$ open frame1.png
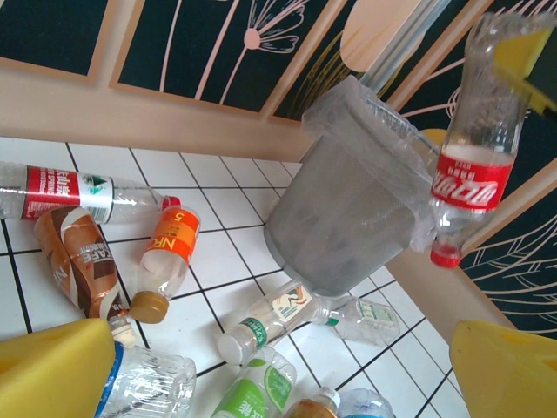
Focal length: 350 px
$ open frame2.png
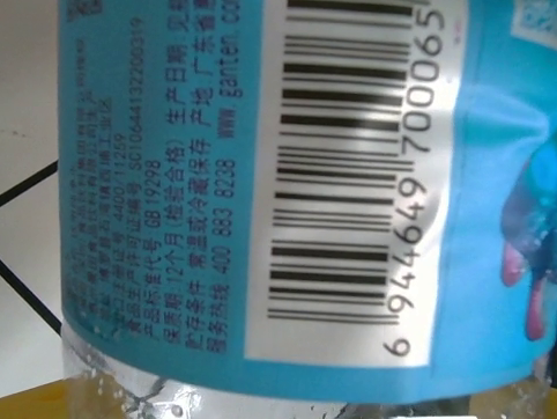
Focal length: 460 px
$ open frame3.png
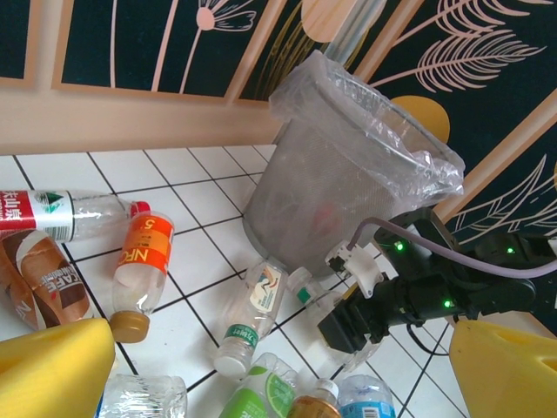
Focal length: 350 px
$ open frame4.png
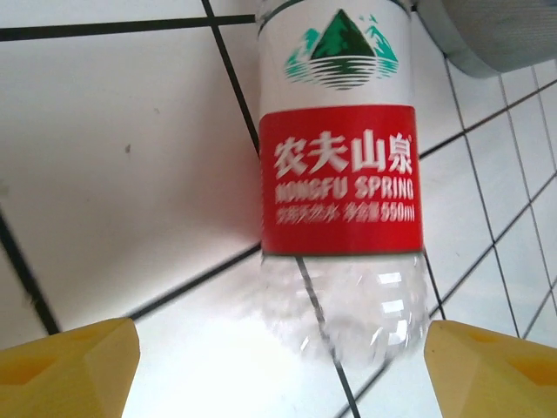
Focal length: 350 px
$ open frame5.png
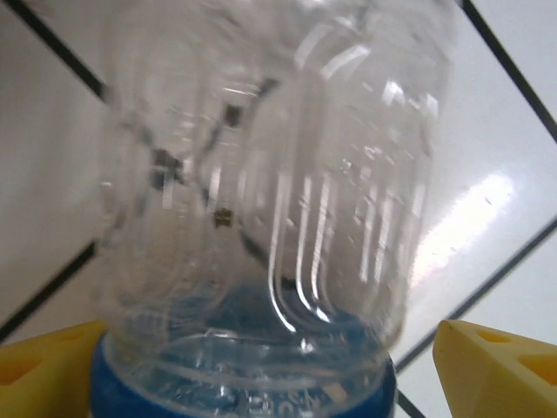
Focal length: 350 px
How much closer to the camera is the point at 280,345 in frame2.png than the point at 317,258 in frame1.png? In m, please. 0.51 metres
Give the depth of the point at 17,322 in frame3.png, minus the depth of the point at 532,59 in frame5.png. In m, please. 0.23 metres
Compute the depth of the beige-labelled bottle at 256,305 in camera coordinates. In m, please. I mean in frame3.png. ~0.43 metres
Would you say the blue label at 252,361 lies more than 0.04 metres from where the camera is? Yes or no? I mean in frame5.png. yes
